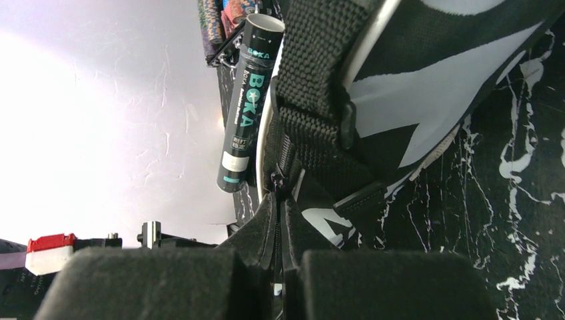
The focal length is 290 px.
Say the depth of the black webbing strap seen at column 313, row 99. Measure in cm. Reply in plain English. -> I'd estimate 10.5 centimetres.
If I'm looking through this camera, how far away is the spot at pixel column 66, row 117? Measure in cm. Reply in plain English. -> Depth: 64.9 centimetres.
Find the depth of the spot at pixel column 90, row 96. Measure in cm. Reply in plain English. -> 67.0 centimetres, roughly.
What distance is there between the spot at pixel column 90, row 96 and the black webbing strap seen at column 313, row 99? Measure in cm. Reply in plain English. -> About 74.3 centimetres.
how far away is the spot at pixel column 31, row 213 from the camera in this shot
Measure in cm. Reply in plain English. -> Depth: 62.7 centimetres.
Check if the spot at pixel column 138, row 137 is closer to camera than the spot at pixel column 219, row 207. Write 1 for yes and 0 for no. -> 1
